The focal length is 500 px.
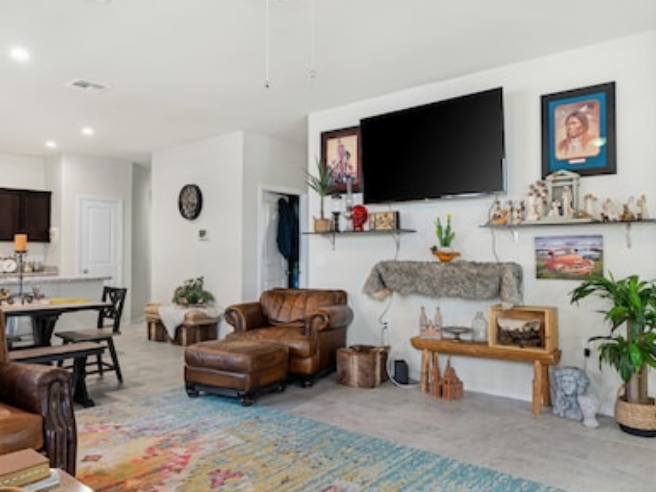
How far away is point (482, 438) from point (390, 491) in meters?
1.02

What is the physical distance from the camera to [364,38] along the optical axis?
3.74 m

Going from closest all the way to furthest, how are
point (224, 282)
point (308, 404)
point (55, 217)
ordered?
1. point (308, 404)
2. point (224, 282)
3. point (55, 217)

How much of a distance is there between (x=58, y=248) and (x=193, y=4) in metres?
6.24

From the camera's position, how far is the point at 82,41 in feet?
12.5

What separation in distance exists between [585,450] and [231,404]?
2552 mm

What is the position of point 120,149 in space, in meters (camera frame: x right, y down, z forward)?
(-3.18, -1.49, 7.85)

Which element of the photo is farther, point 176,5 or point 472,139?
point 472,139

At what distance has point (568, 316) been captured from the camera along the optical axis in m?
3.94

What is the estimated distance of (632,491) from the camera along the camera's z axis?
8.31ft

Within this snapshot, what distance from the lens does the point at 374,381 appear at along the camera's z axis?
180 inches

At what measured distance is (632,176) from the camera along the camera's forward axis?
367cm

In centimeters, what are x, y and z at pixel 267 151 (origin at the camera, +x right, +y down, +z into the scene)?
(-82, -130, 688)

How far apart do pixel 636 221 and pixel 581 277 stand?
0.60 m

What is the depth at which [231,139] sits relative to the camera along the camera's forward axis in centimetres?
672

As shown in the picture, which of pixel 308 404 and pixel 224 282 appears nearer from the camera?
pixel 308 404

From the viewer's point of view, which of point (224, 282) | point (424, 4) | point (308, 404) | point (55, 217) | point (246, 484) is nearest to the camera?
point (246, 484)

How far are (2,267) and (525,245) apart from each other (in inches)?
180

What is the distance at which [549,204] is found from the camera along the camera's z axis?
398cm

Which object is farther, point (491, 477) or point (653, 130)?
point (653, 130)

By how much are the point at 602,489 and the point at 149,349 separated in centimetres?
536

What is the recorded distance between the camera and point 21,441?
232cm

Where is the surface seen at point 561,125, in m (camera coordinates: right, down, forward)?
(1.88, -0.97, 3.97)
